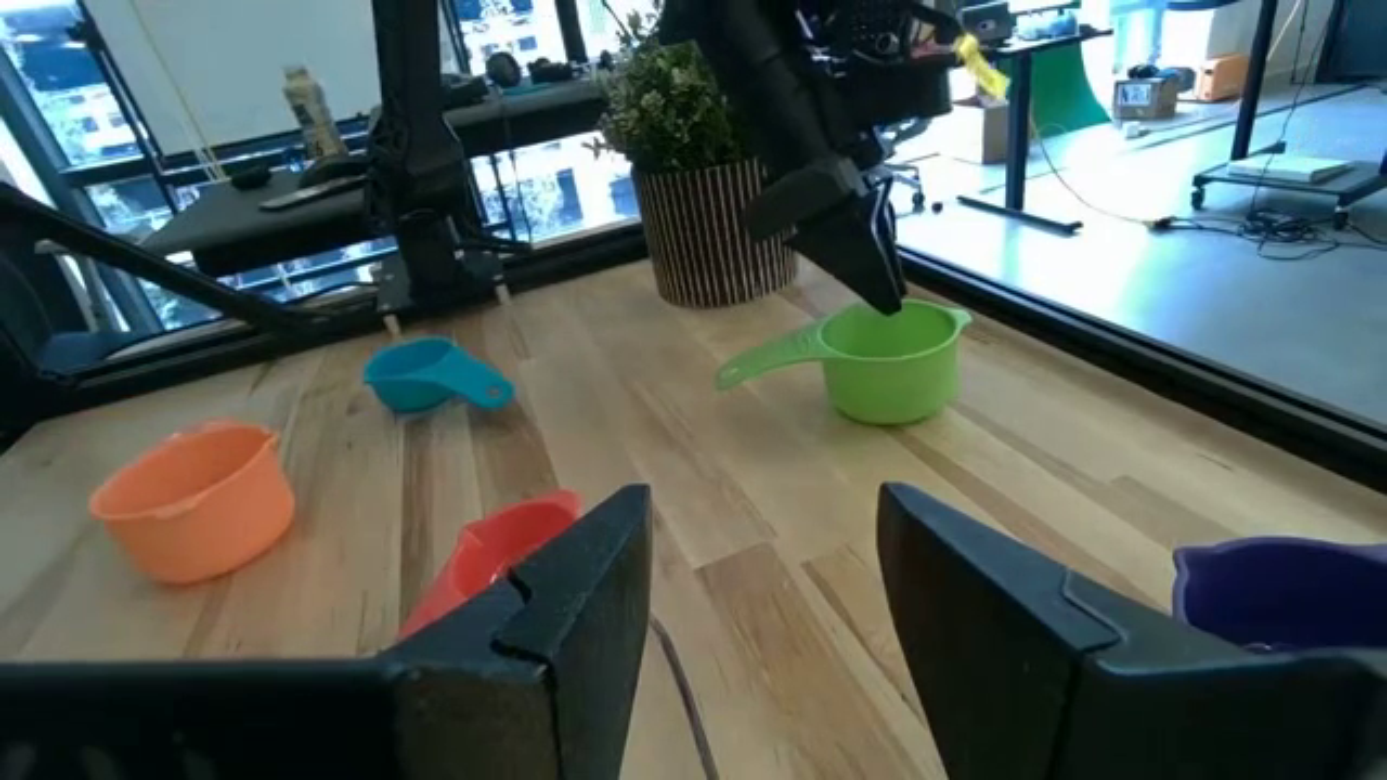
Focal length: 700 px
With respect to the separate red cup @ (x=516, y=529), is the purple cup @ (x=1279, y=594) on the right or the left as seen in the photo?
right
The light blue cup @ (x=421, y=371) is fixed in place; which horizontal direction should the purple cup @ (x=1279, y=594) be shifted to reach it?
left
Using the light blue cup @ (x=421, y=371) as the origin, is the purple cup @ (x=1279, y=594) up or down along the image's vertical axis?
down
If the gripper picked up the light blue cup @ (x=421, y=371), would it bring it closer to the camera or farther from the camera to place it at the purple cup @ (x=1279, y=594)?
closer
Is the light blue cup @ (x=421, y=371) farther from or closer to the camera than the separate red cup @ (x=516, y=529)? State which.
farther
